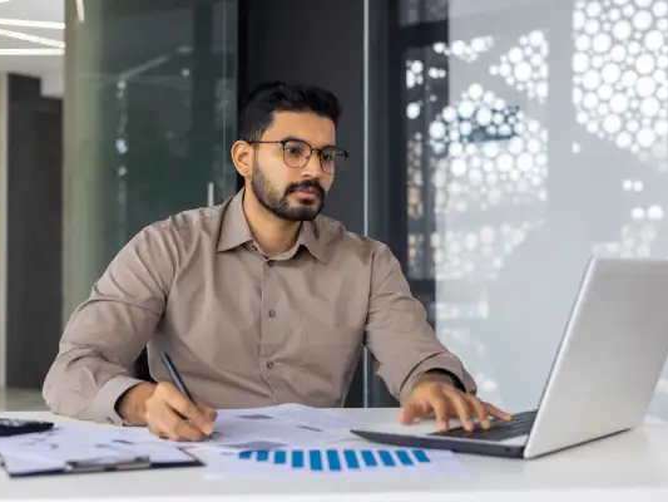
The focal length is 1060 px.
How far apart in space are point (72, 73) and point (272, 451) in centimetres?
368

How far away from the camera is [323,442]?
1.51 m

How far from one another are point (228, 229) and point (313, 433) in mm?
887

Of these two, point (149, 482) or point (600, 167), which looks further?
point (600, 167)

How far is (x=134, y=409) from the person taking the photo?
5.45 feet

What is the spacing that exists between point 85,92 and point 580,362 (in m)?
3.78

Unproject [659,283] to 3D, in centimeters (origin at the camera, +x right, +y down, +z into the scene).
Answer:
(44, 4, 144)

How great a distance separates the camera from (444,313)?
4.42 m

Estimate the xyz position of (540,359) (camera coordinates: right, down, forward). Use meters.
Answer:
(0.81, 0.43, 4.17)

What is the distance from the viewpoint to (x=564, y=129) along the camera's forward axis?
13.3ft

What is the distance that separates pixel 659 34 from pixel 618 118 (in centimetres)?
33

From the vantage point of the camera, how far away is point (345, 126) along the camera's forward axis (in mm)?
4735

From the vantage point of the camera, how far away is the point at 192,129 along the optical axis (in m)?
4.85

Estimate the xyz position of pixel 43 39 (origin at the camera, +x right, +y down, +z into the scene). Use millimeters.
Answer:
(-1813, -1317, 6586)

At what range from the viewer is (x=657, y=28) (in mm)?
3841

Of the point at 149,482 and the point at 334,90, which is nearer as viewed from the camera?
the point at 149,482

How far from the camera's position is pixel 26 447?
1.40 m

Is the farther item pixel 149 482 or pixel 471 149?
pixel 471 149

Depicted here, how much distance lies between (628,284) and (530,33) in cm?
298

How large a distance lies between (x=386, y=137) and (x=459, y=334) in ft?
2.99

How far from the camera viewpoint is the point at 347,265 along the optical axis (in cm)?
241

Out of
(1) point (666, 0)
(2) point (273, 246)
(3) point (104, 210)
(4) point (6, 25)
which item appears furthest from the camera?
(4) point (6, 25)

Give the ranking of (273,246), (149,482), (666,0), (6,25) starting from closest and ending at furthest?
(149,482)
(273,246)
(666,0)
(6,25)
